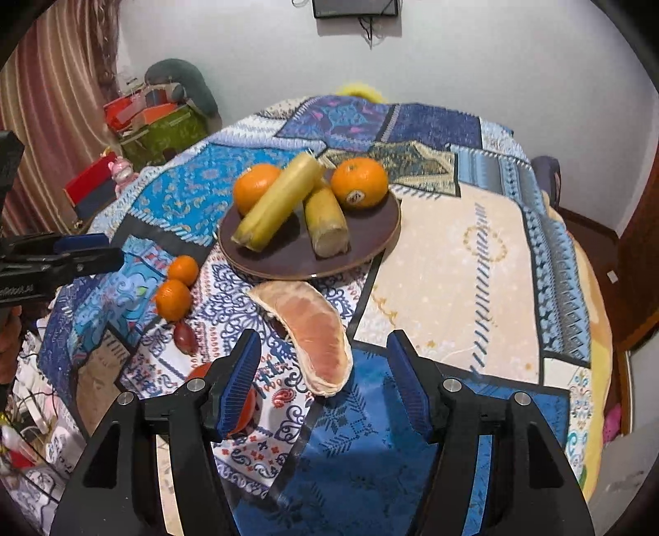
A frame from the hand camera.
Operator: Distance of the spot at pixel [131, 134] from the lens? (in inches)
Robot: 40.7 in
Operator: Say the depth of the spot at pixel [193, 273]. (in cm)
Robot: 23.0 cm
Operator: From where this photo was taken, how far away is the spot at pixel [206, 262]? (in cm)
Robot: 24.7 cm
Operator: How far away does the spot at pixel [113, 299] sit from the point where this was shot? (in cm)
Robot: 22.2 cm
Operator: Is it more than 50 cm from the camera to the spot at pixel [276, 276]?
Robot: no
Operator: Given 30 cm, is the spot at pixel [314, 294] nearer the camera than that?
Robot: yes
